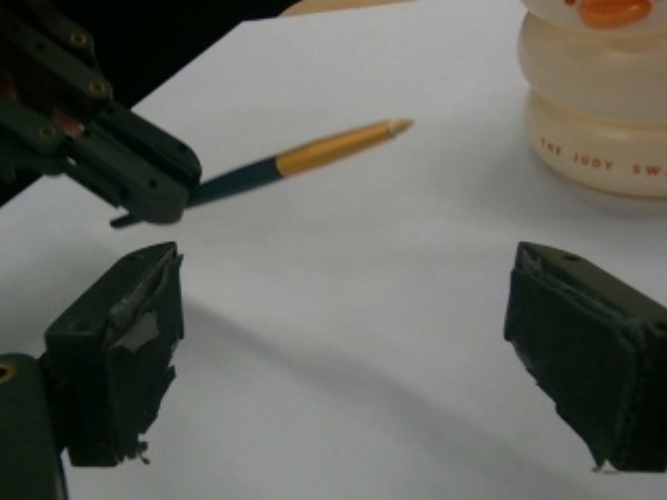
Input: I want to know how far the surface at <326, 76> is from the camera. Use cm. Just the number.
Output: 37.1
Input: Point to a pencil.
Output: <334, 148>
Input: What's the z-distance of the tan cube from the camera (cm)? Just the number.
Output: not in this picture
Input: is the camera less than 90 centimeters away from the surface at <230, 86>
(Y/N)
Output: Y
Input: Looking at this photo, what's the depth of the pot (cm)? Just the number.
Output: 14.9
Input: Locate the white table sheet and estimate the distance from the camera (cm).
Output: <361, 313>, 19.3 centimeters
